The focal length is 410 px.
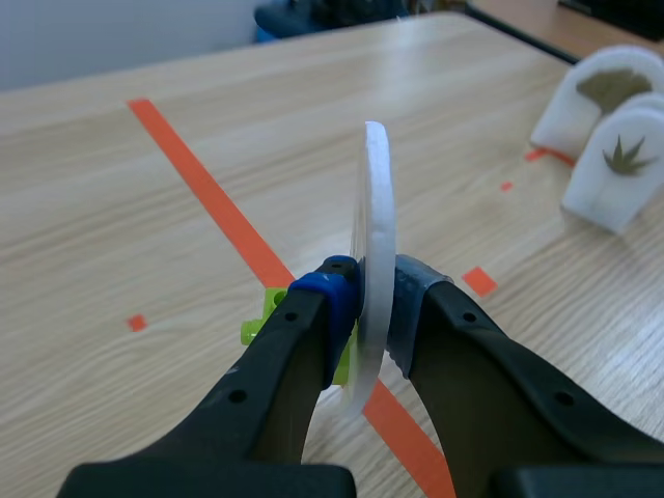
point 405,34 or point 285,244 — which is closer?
point 285,244

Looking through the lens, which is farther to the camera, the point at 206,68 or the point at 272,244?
the point at 206,68

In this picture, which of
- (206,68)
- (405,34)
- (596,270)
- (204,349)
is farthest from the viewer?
(405,34)

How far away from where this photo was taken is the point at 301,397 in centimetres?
10.6

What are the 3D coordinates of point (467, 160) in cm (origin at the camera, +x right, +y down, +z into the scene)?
(12.2, -9.0, 37.8)

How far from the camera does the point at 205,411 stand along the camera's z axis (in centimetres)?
7.8

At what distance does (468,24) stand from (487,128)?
0.30 meters

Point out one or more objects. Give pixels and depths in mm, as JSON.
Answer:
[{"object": "thin white leaf card", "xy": [374, 250], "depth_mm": 118}]

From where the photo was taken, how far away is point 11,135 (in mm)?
329

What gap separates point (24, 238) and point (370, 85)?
35.7 cm

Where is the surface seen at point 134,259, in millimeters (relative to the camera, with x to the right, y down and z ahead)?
(-129, 2, 260)

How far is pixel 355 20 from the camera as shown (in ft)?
4.54

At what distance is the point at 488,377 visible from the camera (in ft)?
0.31

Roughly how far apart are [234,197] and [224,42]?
1.45 meters

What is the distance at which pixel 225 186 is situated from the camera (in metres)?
0.32

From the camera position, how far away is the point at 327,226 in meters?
0.30

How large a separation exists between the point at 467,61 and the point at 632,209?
1.015 ft

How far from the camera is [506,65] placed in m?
0.53
